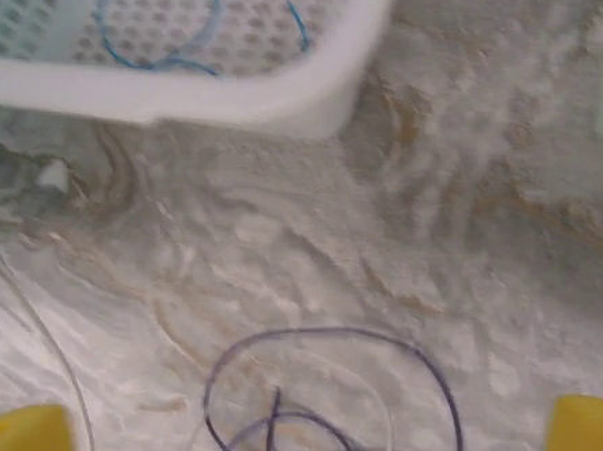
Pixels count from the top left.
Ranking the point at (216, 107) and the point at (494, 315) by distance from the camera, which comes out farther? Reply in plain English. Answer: The point at (494, 315) is more distant.
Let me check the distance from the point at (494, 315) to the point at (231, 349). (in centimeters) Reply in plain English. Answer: My estimate is 11.4 centimeters.
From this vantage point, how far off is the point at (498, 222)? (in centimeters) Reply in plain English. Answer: The depth is 22.2 centimeters.
